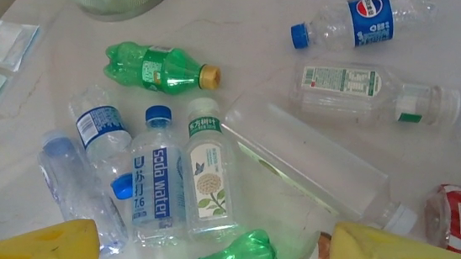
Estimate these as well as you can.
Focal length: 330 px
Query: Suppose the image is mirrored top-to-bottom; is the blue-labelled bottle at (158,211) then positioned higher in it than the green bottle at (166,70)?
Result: yes
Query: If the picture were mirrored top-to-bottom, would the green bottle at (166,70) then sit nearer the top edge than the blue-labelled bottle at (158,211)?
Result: no
